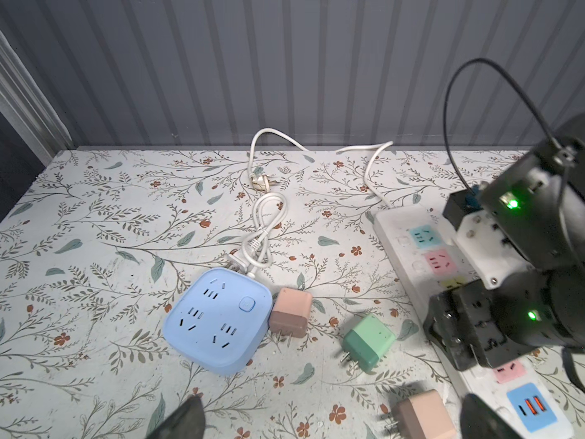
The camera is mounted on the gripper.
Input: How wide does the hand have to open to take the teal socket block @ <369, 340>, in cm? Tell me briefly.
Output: Measured across, the teal socket block @ <369, 340> comes to 5.0 cm.
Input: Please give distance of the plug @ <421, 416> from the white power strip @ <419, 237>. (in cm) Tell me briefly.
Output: The plug @ <421, 416> and the white power strip @ <419, 237> are 20.9 cm apart.
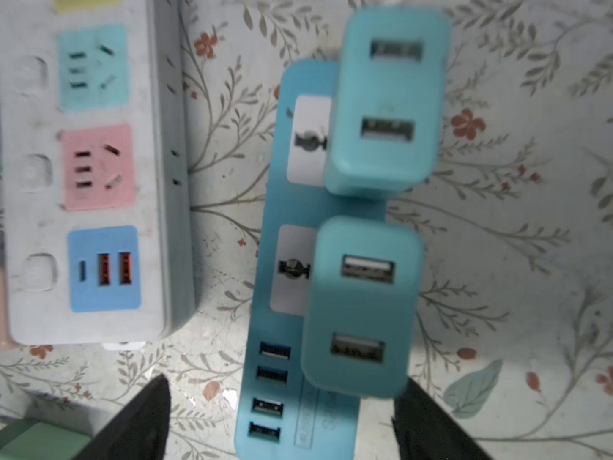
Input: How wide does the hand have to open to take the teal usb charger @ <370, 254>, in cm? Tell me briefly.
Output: Measured across, the teal usb charger @ <370, 254> comes to 2.5 cm.
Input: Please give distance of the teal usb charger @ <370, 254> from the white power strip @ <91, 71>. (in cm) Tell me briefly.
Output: The teal usb charger @ <370, 254> and the white power strip @ <91, 71> are 14.0 cm apart.
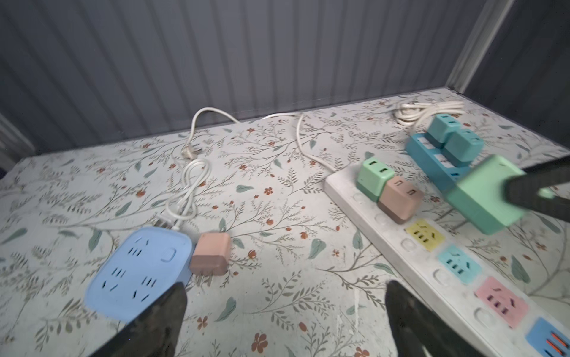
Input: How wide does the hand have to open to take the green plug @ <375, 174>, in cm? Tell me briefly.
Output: Measured across, the green plug @ <375, 174> comes to 3.7 cm.
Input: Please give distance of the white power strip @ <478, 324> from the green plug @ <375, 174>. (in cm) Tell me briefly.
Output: The white power strip @ <478, 324> and the green plug @ <375, 174> are 16.9 cm apart.
